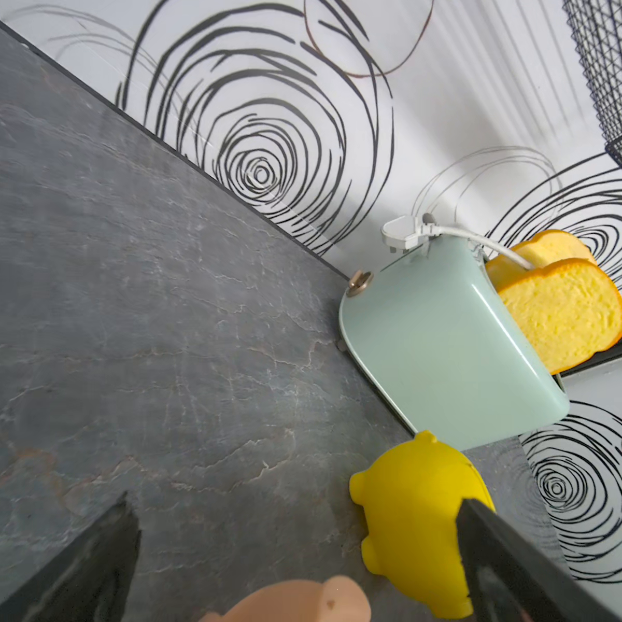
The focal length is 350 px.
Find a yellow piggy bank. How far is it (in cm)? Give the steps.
Position in the image: (410, 491)
Opposite edges: (388, 578), (469, 460)
Span in pixels = sqrt((469 - 388)^2 + (578 - 460)^2) = 143 px
Actual span: about 10.7 cm
Distance from the camera = focal length * actual span / span in pixels = 350 * 10.7 / 143 = 26.2 cm
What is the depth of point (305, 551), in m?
0.258
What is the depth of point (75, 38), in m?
0.321
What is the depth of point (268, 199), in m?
0.453
